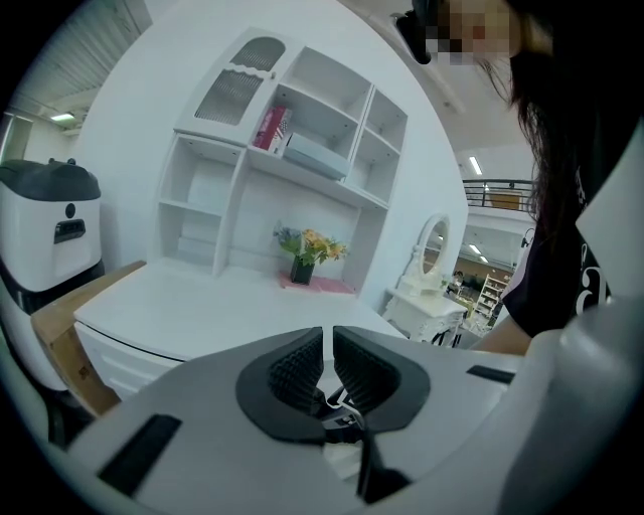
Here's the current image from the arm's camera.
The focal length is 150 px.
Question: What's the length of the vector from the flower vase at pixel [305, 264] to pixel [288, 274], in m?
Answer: roughly 0.194 meters

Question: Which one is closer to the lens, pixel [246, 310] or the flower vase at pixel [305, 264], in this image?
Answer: It looks like pixel [246, 310] is nearer.

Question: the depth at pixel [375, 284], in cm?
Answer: I'd estimate 118.3 centimeters.

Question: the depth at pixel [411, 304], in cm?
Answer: The camera is 102.3 centimeters from pixel [411, 304].

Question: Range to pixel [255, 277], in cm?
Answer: I'd say 65.5 centimeters.

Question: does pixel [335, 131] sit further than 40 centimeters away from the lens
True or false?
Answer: true

